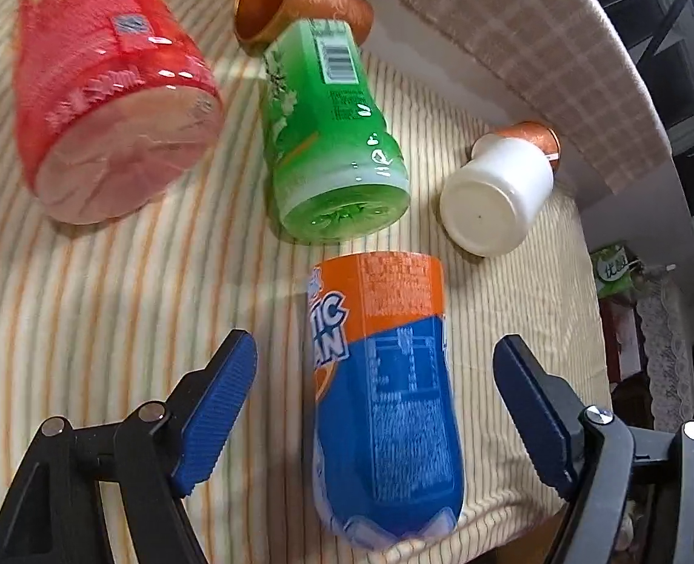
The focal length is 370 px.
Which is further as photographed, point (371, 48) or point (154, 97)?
point (371, 48)

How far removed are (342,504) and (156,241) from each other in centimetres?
13.8

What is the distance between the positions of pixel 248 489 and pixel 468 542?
166 millimetres

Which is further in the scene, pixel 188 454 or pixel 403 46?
pixel 403 46

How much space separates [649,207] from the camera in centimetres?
56.2

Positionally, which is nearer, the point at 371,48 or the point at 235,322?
the point at 235,322

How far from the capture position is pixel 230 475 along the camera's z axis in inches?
5.77

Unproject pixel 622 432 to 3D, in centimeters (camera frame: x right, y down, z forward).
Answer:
(6.0, 3.6, 6.2)

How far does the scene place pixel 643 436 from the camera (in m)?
0.062

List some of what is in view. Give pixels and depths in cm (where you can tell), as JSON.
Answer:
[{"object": "green cup", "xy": [331, 136], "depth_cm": 15.8}, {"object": "red cup", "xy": [110, 82], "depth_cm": 8.1}, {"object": "copper cup", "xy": [534, 139]}, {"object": "white cup", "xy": [497, 197], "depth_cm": 23.5}]

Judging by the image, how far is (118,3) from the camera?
0.083 meters

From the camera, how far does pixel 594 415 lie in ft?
0.227

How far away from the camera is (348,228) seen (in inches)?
7.71

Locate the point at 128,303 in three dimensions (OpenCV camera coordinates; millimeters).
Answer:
(-95, 11, 143)

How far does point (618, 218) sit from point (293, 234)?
0.736 metres

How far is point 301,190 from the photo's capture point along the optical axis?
0.159 metres

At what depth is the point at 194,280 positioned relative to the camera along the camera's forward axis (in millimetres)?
164

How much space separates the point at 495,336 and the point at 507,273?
0.230 feet
